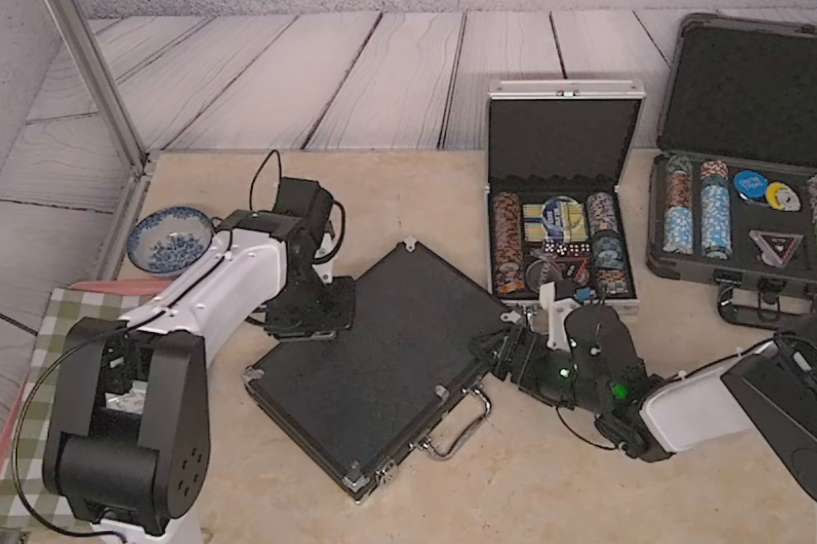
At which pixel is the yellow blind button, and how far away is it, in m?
(778, 195), 1.103 m
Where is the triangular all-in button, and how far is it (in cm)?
(777, 249), 104.9 cm
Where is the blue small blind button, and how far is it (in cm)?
(751, 185), 110.9 cm
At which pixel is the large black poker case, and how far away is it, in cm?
(776, 169), 112.6 cm
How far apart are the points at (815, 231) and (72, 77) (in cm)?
108.9
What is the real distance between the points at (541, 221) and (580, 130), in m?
0.16
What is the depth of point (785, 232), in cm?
106.6
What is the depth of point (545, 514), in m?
0.86
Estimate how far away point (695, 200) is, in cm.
109.5
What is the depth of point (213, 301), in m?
0.58
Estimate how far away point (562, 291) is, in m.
0.92
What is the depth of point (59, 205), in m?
1.05
